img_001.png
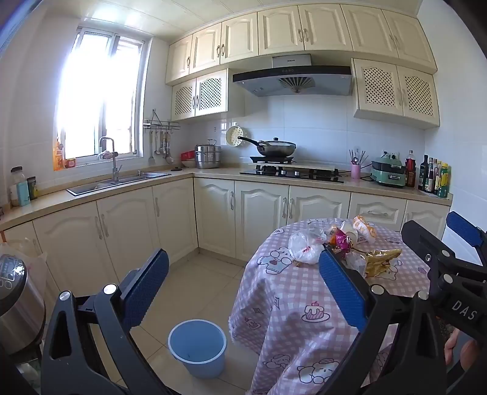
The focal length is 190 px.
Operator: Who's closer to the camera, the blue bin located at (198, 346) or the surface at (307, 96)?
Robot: The blue bin located at (198, 346)
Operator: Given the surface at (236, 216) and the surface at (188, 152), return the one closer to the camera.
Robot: The surface at (236, 216)
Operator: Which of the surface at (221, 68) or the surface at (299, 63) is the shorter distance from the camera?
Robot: The surface at (299, 63)
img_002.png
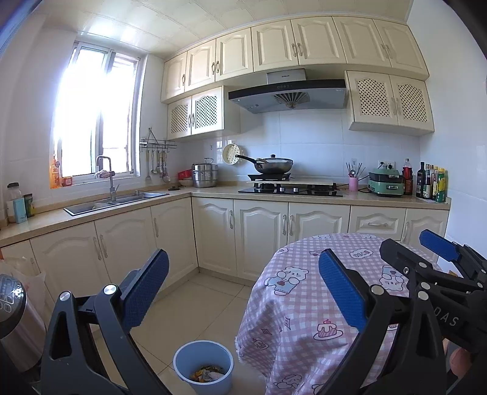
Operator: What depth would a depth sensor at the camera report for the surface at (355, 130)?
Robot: Approx. 1.36 m
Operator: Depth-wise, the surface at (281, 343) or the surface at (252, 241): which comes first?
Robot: The surface at (281, 343)
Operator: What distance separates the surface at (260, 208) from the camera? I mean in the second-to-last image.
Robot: Approx. 1.31 m
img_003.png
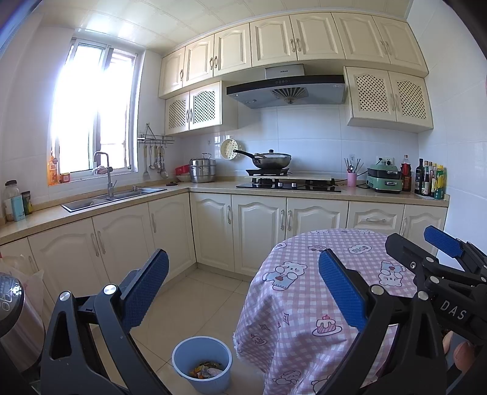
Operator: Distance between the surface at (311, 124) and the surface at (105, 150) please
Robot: Approx. 1.90 m
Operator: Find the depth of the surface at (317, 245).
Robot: Approx. 0.57 m
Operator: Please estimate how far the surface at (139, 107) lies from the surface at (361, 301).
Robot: Approx. 2.03 m
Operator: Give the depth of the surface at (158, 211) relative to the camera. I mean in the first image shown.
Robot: Approx. 1.21 m
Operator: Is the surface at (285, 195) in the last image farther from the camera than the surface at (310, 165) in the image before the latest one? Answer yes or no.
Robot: No
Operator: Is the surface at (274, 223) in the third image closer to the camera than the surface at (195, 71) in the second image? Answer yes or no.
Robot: Yes
